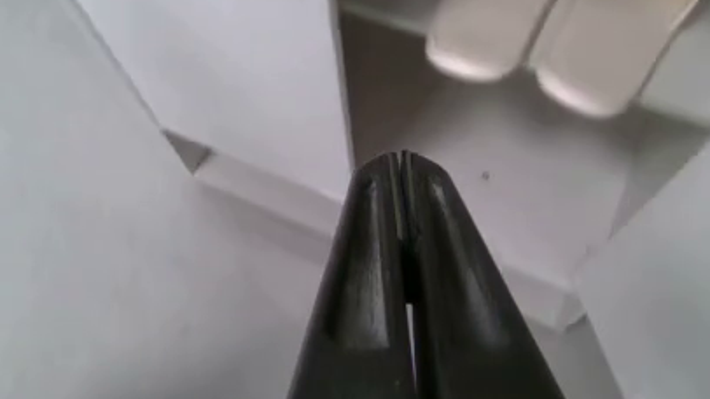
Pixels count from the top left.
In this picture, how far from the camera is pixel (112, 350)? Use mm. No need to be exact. 793 mm
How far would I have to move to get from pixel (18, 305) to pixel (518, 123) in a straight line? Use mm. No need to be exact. 752 mm
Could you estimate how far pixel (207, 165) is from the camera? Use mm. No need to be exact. 896 mm
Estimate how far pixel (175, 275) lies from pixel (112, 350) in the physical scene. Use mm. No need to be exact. 132 mm
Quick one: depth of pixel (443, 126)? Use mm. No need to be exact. 737 mm
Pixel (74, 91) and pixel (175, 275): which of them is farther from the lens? Pixel (74, 91)
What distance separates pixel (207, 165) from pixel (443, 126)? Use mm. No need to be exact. 382 mm
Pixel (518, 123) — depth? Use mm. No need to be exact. 726 mm
